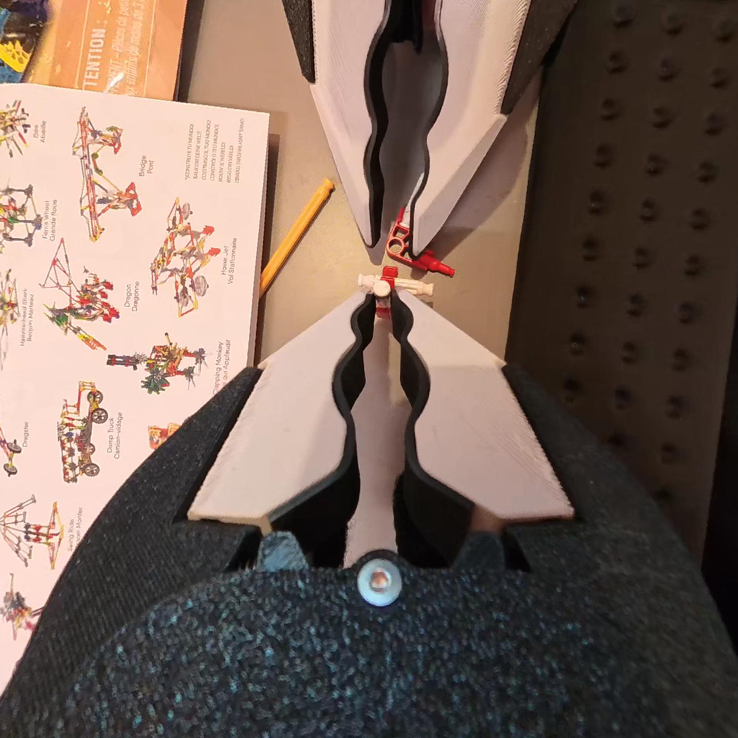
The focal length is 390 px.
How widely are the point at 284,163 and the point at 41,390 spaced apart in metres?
0.158

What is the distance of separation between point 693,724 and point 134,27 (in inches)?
10.71

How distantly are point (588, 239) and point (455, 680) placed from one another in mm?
175

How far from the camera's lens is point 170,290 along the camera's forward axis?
0.182 metres

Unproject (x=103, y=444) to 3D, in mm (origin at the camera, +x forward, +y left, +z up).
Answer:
(192, 123, -34)

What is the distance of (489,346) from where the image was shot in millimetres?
191

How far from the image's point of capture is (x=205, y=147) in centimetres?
17.5

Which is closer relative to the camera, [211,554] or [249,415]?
[211,554]

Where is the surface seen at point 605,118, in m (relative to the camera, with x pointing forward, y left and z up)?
(0.159, -0.107, 0.113)

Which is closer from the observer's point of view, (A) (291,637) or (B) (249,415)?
(A) (291,637)

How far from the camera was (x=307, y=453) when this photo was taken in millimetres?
76

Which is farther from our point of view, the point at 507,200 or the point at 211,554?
the point at 507,200

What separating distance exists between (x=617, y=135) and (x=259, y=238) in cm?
17.0

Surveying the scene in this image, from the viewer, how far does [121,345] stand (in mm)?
186

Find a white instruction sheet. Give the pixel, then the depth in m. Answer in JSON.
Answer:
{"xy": [76, 272], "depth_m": 0.182}

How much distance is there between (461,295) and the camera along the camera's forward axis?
189 mm

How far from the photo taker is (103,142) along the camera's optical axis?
175 mm

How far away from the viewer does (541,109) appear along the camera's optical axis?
0.568 feet
